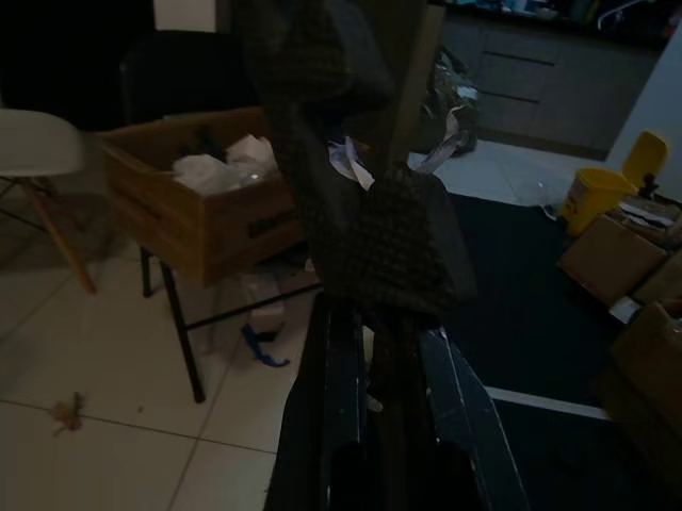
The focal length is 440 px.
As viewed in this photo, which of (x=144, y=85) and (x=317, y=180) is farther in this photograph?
(x=144, y=85)

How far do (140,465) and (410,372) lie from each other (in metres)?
0.915

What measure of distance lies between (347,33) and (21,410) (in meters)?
1.059

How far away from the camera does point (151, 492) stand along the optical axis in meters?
0.779

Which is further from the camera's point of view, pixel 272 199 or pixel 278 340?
pixel 278 340

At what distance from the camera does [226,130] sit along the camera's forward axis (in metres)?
0.919

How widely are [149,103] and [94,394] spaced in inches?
24.13

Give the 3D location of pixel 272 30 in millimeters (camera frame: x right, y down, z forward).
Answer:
(-17, -51, 99)

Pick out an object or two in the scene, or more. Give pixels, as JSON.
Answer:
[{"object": "yellow container", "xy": [597, 196]}]

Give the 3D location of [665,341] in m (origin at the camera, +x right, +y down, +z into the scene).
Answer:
(0.680, 0.186, 0.919)

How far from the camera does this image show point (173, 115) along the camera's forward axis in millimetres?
901

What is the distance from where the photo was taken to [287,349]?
1080mm

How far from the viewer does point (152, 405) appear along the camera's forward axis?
2.973ft

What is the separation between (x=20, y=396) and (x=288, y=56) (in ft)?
3.502

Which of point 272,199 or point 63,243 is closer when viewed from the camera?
point 272,199

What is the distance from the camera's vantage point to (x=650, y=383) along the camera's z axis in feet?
3.130

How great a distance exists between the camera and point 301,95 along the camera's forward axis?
3.89 inches

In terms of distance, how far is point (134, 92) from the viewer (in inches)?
33.73
